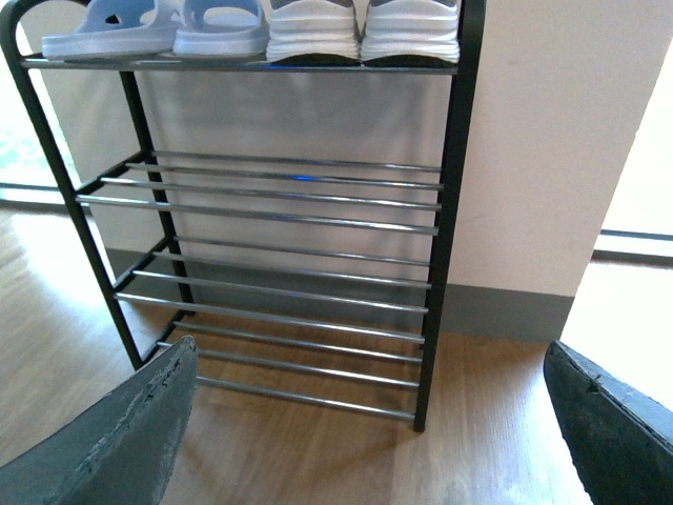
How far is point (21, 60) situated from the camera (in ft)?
1.63

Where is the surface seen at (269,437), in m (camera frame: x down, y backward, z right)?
(0.309, -0.718, -0.116)

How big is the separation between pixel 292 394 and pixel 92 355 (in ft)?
1.45

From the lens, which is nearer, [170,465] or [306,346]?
[170,465]

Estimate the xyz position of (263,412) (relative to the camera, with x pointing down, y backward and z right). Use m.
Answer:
(0.282, -0.756, -0.133)

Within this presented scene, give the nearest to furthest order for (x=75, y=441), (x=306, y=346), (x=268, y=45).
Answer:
(x=75, y=441) < (x=268, y=45) < (x=306, y=346)

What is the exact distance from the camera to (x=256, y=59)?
1.502ft

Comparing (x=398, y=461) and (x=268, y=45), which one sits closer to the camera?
(x=268, y=45)

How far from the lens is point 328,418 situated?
2.433ft

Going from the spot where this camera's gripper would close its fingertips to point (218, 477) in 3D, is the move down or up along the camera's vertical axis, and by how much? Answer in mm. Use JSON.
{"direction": "down", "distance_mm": 329}

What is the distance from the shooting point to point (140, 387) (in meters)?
0.08

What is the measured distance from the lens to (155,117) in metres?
0.73

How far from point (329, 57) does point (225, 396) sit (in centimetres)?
62.5

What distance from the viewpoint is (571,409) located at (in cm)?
8.8

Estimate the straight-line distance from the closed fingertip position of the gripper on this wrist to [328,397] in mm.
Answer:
716

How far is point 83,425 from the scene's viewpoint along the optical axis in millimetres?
70

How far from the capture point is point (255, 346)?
884mm

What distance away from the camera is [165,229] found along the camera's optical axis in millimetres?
849

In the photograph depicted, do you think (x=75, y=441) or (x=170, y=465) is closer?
(x=75, y=441)

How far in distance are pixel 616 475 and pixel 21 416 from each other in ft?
3.11

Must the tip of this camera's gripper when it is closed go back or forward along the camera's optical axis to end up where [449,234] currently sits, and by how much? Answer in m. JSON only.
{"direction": "forward", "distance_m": 0.409}

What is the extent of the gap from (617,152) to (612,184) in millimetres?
53

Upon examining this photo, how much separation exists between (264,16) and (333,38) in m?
0.09

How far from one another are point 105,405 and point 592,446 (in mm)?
93

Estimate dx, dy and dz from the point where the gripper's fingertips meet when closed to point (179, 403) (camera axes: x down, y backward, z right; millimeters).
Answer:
(8, 12, -41)

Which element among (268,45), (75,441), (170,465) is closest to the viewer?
(75,441)

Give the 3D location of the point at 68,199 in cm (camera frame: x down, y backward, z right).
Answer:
(-8.3, -59.1, -38.1)
